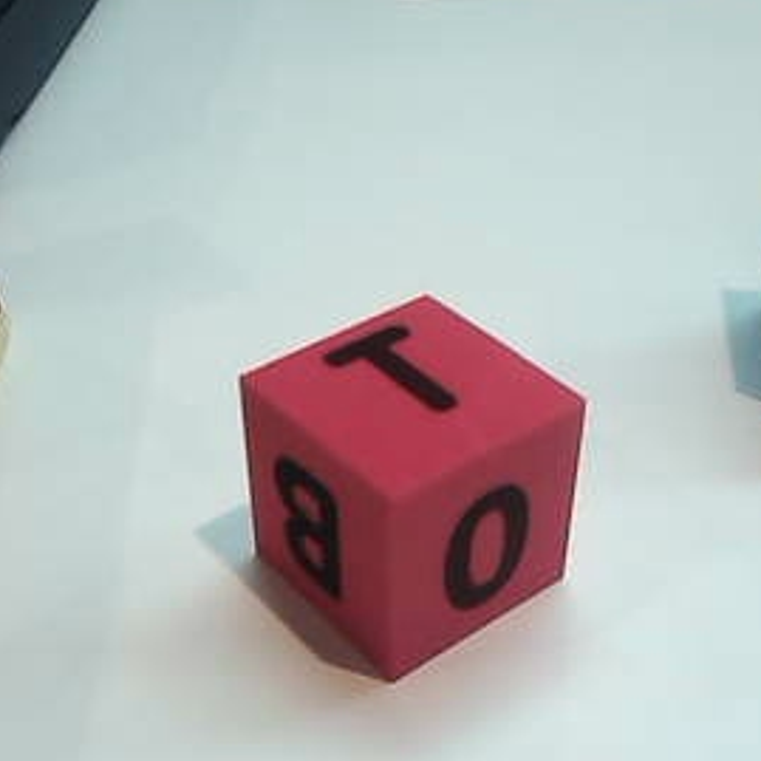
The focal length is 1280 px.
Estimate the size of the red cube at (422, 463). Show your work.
Real span: about 7.6 cm
Edge pixels: (266, 560), (555, 382)
Span in the image = sqrt((555 - 266)^2 + (560 - 382)^2) = 339 px
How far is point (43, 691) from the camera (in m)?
0.264
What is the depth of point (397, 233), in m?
0.411
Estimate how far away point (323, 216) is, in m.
0.422
